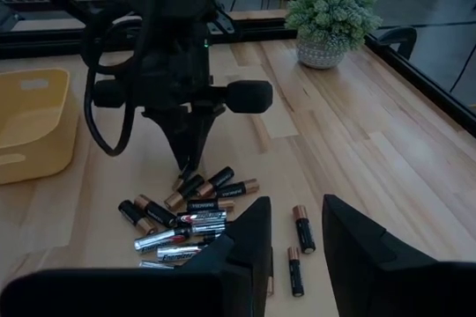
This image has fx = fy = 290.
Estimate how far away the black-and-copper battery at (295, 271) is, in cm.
25.5
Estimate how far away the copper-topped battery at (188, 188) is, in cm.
31.5
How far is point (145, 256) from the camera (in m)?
0.26
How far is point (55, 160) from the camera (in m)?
0.31
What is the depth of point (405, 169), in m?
0.36
